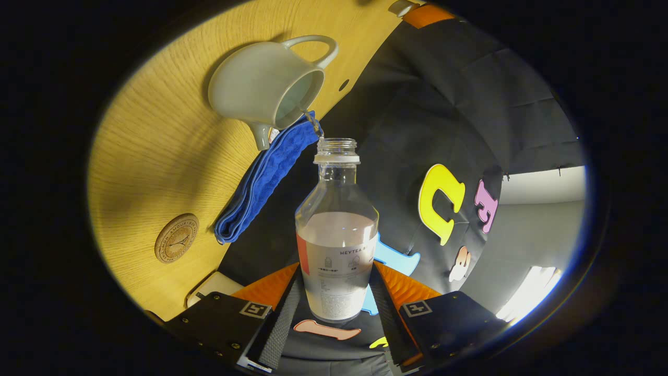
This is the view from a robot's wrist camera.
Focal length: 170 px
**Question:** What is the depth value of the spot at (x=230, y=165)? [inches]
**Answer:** around 8.0 inches

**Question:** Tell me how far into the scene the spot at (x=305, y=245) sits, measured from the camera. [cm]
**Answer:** around 9.5 centimetres

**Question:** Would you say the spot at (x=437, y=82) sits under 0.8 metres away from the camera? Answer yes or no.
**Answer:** yes

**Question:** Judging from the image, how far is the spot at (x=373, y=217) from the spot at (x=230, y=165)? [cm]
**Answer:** around 20.9 centimetres

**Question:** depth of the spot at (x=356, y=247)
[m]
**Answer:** around 0.088 metres

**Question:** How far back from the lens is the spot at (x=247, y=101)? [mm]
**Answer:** around 82 millimetres

